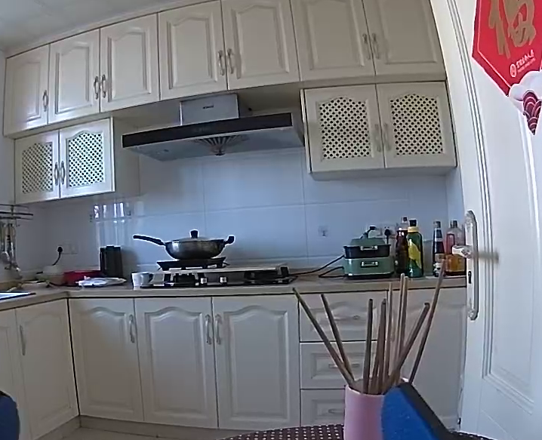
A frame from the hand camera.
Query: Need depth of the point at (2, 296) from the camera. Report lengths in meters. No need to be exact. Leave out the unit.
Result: 2.02
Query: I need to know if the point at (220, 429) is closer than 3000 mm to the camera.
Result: yes
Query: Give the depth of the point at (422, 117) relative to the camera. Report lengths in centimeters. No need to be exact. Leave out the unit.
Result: 219
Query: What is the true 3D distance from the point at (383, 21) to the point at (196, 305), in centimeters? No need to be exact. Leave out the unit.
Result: 164
